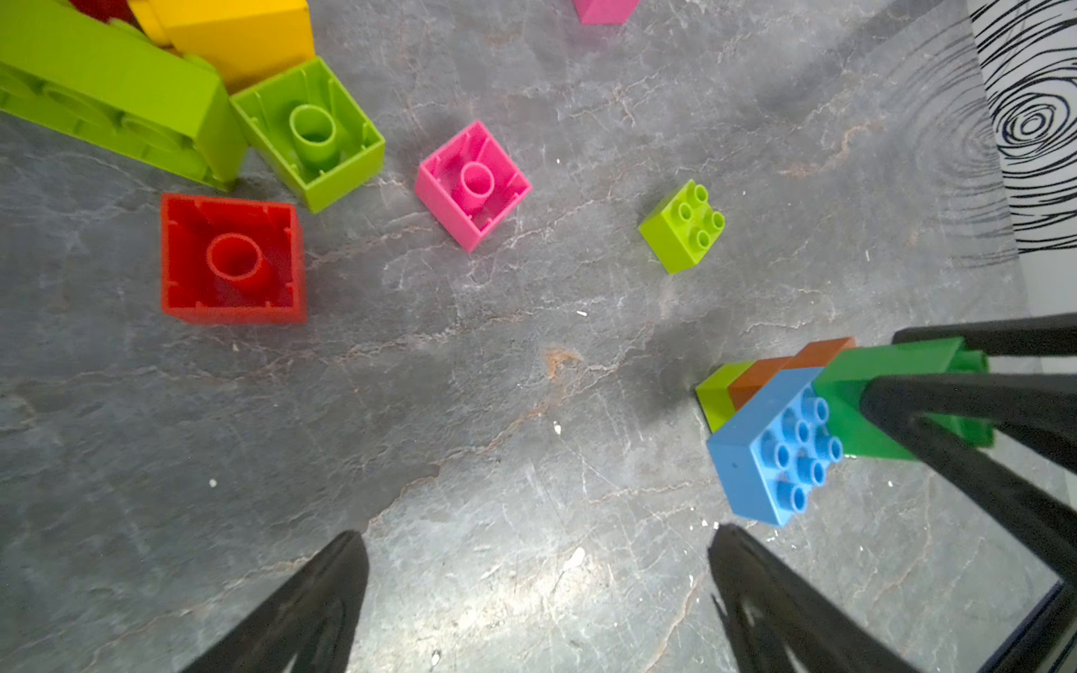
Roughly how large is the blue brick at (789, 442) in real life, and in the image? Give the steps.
True size ~ 5.5 cm
Endpoints: (728, 500), (828, 407)
Size in pixels = sqrt((828 - 728)**2 + (500 - 407)**2) = 137 px
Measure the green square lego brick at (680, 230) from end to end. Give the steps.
True size ~ 3.7 cm
Endpoints: (652, 250), (712, 209)
Size in pixels = sqrt((712 - 652)**2 + (250 - 209)**2) = 73 px
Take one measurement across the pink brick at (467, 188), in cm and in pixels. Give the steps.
True size ~ 3.6 cm
Endpoints: (435, 216), (507, 156)
Size in pixels = sqrt((507 - 435)**2 + (216 - 156)**2) = 94 px
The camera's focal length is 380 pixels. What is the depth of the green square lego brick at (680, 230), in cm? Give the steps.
Depth = focal length * true size / size in pixels = 380 * 3.7 / 73 = 19.3 cm
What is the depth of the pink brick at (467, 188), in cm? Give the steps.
Depth = focal length * true size / size in pixels = 380 * 3.6 / 94 = 14.6 cm
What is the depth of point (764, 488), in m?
0.135
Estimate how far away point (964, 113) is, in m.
0.422
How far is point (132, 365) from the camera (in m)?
0.114
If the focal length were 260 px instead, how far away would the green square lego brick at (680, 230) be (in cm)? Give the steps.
Depth = focal length * true size / size in pixels = 260 * 3.7 / 73 = 13.2 cm
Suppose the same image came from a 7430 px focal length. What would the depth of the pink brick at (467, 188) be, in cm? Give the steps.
Depth = focal length * true size / size in pixels = 7430 * 3.6 / 94 = 284.6 cm
